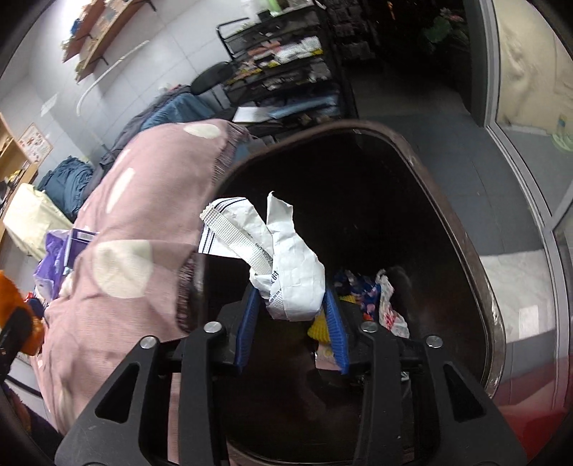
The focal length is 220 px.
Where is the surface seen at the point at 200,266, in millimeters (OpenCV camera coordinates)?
(-80, 31, 182)

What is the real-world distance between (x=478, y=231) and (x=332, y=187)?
0.808 metres

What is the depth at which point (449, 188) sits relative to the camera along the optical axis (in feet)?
2.667

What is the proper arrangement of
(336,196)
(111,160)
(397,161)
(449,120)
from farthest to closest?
(449,120)
(111,160)
(336,196)
(397,161)

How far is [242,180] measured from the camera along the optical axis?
0.818 ft

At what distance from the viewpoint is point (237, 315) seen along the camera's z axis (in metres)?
0.087

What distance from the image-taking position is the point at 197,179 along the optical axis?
263mm

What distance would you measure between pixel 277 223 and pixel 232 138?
13.35 inches

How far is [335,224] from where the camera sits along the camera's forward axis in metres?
0.339

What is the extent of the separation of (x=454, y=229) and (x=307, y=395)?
12.95 inches

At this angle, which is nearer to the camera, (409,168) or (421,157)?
(409,168)

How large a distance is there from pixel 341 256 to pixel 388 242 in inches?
4.43

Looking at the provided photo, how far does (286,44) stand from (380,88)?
1.541 m

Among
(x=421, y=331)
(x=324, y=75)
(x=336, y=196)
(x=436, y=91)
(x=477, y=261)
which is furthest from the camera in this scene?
(x=436, y=91)

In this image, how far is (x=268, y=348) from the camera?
0.261m

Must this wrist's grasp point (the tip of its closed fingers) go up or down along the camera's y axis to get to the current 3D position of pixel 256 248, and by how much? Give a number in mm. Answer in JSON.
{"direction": "up", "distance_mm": 27}

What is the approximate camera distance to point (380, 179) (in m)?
0.236

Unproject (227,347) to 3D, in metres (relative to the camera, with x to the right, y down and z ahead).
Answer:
(-0.023, 0.042, 0.070)

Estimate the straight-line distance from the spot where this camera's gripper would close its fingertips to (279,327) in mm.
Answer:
214

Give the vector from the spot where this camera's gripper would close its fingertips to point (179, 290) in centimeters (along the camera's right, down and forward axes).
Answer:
(-8.5, 0.8, 1.8)

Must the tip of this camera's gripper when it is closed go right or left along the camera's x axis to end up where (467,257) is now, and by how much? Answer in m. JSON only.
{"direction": "right", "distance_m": 0.113}

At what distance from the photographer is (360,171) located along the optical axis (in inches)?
9.90

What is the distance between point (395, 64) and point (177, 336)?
116.22 inches

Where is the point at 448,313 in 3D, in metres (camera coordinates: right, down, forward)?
(0.133, 0.069, 0.141)

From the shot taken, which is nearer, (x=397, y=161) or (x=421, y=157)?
(x=397, y=161)

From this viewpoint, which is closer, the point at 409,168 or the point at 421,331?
the point at 409,168

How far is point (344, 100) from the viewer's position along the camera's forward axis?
642mm
